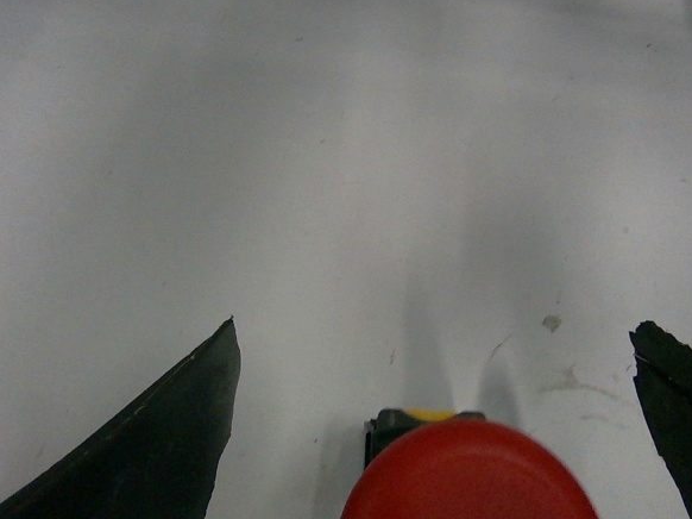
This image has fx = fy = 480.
(1) How much do the fingers need to go left or right to get in line with the red button @ (471,474)?
Solution: right by 0.1 in
(2) What depth would a depth sensor at the camera report for the red button @ (471,474)?
[a] 5.3 in [b] 21.2 in [c] 10.6 in [d] 2.6 in
Solution: [d] 2.6 in
